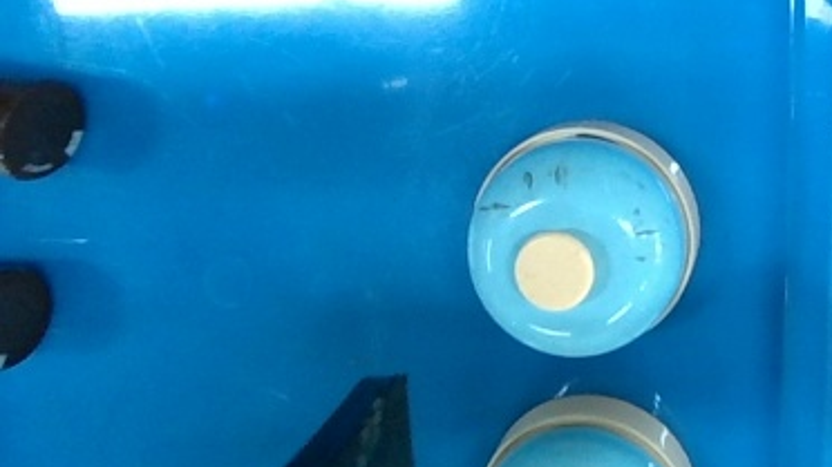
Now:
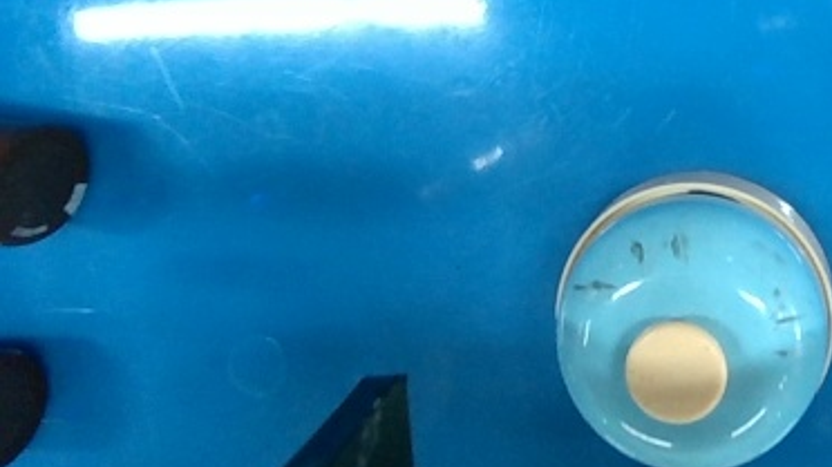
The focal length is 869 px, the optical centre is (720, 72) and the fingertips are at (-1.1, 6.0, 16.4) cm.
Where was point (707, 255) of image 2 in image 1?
[583, 182]
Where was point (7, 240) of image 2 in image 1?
[19, 174]
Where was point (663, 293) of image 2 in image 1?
[547, 212]
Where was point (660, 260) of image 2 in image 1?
[545, 186]
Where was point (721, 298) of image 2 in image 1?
[592, 215]
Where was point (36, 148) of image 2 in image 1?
[39, 100]
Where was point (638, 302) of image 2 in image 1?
[527, 219]
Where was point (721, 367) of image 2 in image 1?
[589, 268]
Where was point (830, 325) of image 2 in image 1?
[692, 244]
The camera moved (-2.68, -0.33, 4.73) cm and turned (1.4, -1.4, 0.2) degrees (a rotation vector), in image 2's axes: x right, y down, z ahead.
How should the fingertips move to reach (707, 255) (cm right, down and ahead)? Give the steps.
In image 1: (583, 182)
Lens distortion: small
Corrected for the turn = (583, 182) rotated by (-1.4, 1.4, -0.2) degrees = (605, 204)
Shift in x = 605 - 707 = -102 px
Pixels from centre = 605 - 720 = -115 px
Depth = (focal length * move right - pixels from centre * move ahead) / shift = (869 * (-2.68) - (-115) * 4.73) / (-102) = (-2328.92 - (-543.95)) / (-102) = -1784.97 / (-102) = 17.5 cm
Right of the camera = (x - centre x) * depth / focal length = (707 - 720) * 17.5 / 869 = -0.3 cm
Down from the camera = (y - centre y) * depth / focal length = (255 - 72) * 17.5 / 869 = 3.7 cm
From the fingertips = (right, down, depth) - fingertips = (-0.3, 3.7, 17.5) - (-1.1, 6.0, 16.4) = (0.8, -2.3, 1.1) cm
Between the fingers? no
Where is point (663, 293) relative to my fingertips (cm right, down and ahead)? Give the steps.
In image 1: (547, 212)
Lens distortion: small
Corrected for the turn = (547, 212) rotated by (-1.4, 1.4, -0.2) degrees = (569, 234)
Shift in x = 569 - 663 = -94 px
Pixels from centre = 569 - 720 = -151 px
Depth = (focal length * move right - pixels from centre * move ahead) / shift = (869 * (-2.68) - (-151) * 4.73) / (-94) = (-2328.92 - (-714.23)) / (-94) = -1614.69 / (-94) = 17.2 cm
Right of the camera = (x - centre x) * depth / focal length = (663 - 720) * 17.2 / 869 = -1.1 cm
Down from the camera = (y - centre y) * depth / focal length = (293 - 72) * 17.2 / 869 = 4.4 cm
From the fingertips = (right, down, depth) - fingertips = (-1.1, 4.4, 17.2) - (-1.1, 6.0, 16.4) = (0.0, -1.6, 0.8) cm
Between the fingers? maybe
